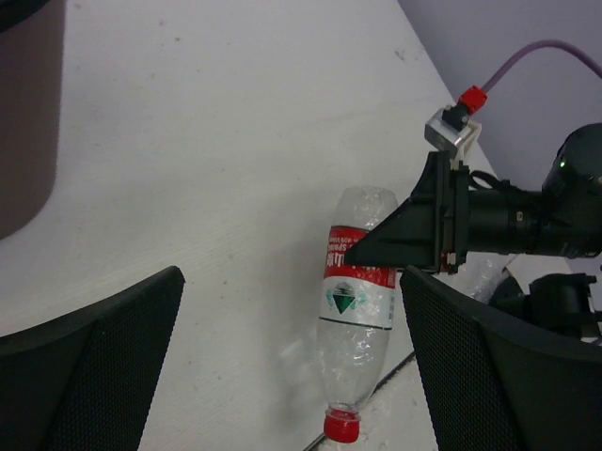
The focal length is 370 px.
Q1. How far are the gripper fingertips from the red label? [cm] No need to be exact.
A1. 19 cm

